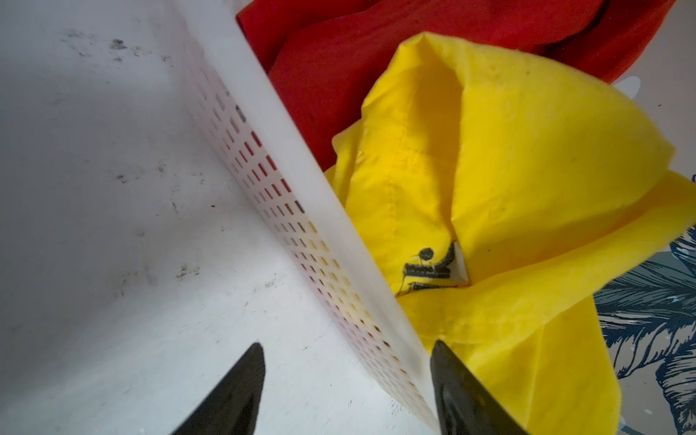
I need to know which is nearer the camera, the basket wall near (286, 166) or the yellow shorts near (527, 189). Answer in a sentence. -> The basket wall is closer.
I need to know which is nearer the camera, the point at (621, 317) or the point at (104, 360). Answer in a sentence. -> The point at (104, 360) is closer.
I need to know which is nearer the camera, the point at (569, 390) or the point at (389, 92). Answer in a sentence. -> The point at (389, 92) is closer.
I need to know which is nearer the camera, the point at (340, 50) or the point at (255, 339). Answer in a sentence. -> The point at (340, 50) is closer.
